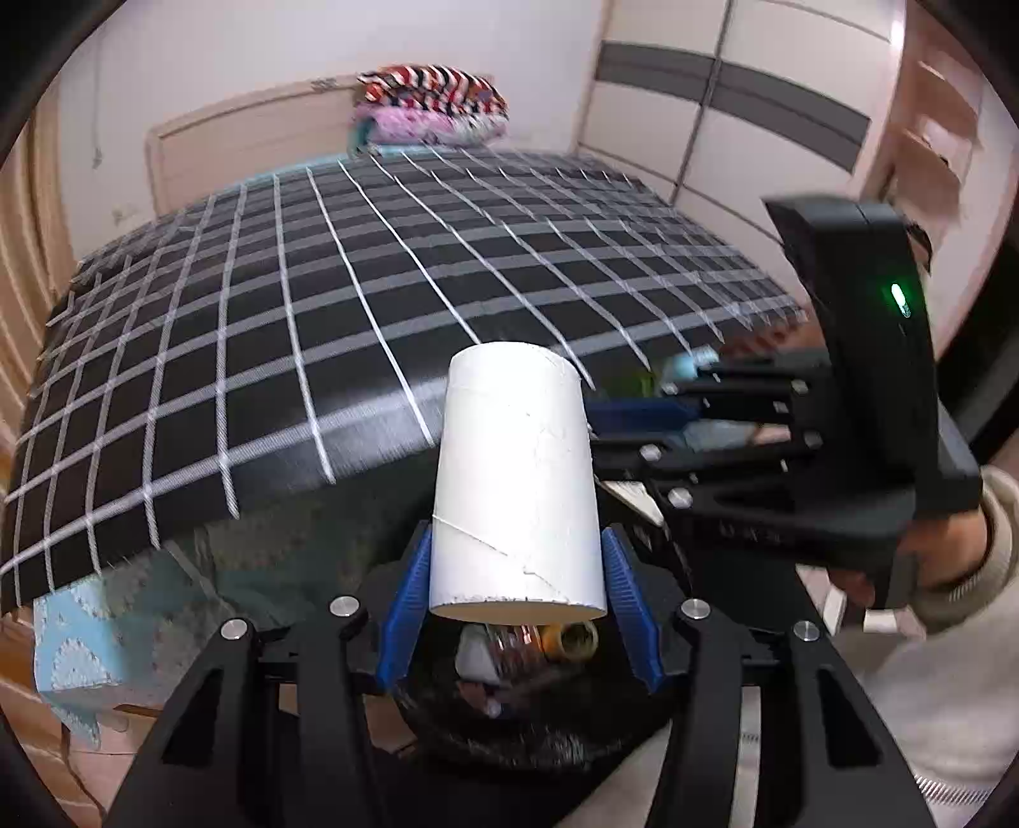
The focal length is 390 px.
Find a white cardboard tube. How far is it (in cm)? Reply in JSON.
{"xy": [514, 527], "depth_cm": 10.5}
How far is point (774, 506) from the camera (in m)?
0.098
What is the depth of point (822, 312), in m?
0.093
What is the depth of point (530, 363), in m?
0.140
